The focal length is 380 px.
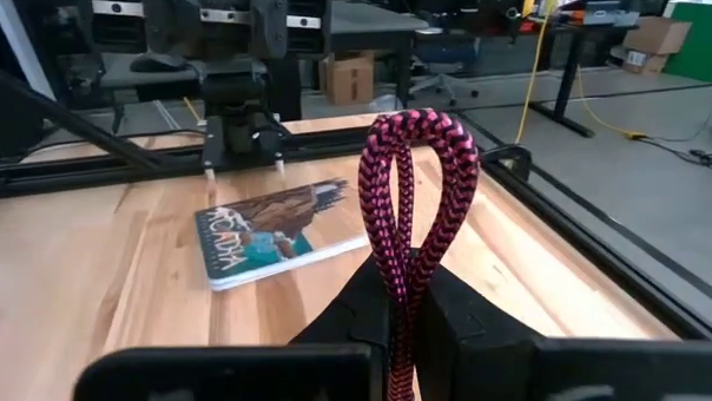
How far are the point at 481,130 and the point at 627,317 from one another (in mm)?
2637

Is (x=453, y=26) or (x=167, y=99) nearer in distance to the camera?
(x=167, y=99)

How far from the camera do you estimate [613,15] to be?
2403 millimetres

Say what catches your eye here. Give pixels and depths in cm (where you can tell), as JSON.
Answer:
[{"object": "book", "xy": [276, 234], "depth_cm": 45.0}, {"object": "maroon-pink braided cable", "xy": [419, 175]}]

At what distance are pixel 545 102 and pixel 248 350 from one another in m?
3.751

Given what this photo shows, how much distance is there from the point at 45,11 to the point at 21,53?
0.367m

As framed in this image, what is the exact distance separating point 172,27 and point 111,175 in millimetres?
342

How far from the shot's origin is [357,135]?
2.217 feet

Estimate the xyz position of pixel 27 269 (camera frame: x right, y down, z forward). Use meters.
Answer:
(-0.352, 0.074, 0.410)

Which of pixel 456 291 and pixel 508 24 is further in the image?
pixel 508 24

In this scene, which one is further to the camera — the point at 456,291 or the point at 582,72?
the point at 582,72

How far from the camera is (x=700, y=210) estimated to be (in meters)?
1.926

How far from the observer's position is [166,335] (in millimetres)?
340

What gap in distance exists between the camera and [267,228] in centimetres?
45.9

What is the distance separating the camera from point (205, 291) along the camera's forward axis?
0.384m

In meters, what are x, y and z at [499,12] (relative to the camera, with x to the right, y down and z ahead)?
(0.799, -1.050, 2.102)

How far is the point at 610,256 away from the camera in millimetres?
406

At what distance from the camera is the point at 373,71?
3.277m
